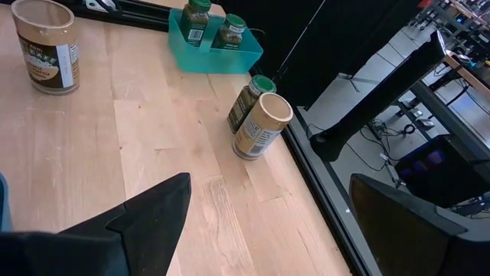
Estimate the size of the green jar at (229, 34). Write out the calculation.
Actual size ≈ 6.7 cm
Endpoints: (224, 48), (237, 16)
Size in pixels = √((237 - 224)² + (48 - 16)²) = 35 px
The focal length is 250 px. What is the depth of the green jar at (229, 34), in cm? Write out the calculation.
Distance = focal length × actual size / size in pixels = 250 × 6.7 / 35 = 47.9 cm
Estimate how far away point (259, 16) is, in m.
1.31
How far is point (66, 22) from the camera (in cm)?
31.2
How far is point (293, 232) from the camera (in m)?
0.39
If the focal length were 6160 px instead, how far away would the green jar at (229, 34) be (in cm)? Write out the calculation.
Distance = focal length × actual size / size in pixels = 6160 × 6.7 / 35 = 1179.2 cm
